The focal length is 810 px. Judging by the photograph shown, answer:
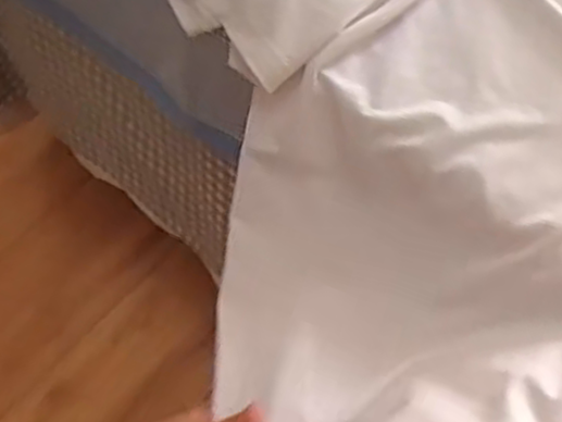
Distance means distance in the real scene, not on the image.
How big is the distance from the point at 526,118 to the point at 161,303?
2.077 feet

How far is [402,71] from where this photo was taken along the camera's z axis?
0.501 metres

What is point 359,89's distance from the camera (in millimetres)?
497

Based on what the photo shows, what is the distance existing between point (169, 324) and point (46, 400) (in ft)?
0.520

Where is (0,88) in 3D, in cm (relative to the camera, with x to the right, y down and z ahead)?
(-30.0, -13.4, 89.4)

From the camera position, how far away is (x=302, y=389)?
47.4 centimetres

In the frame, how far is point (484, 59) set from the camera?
49.9 centimetres

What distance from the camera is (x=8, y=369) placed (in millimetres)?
991

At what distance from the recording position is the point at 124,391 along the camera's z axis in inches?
38.95

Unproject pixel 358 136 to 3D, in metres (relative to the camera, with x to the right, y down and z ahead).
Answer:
(0.048, -0.047, 0.497)

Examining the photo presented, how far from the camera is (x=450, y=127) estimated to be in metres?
0.482

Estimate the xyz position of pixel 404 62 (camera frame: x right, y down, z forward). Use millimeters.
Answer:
(79, -95, 504)

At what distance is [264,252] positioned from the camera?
0.516 meters

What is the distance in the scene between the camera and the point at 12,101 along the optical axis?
2.991 feet
